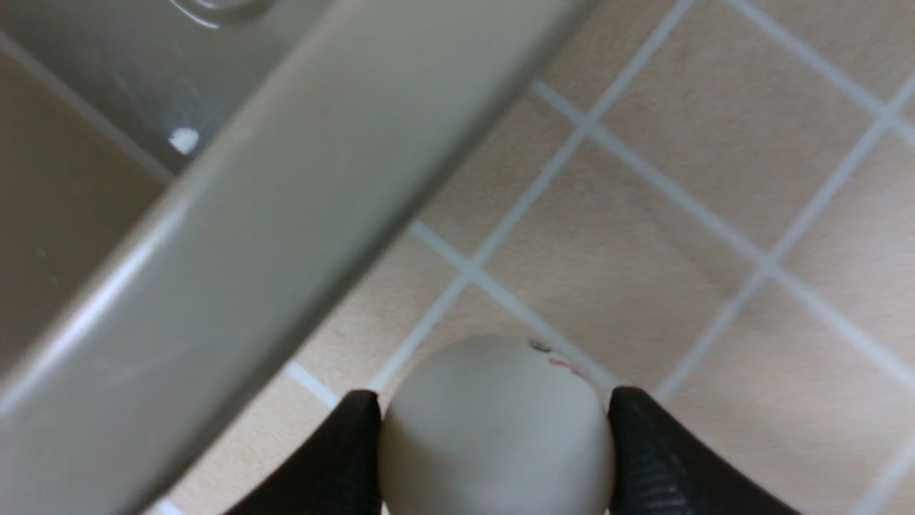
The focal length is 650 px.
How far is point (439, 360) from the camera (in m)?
0.112
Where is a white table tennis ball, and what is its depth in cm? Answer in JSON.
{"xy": [497, 444], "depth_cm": 9.8}
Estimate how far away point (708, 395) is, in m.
0.140
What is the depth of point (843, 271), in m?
0.140
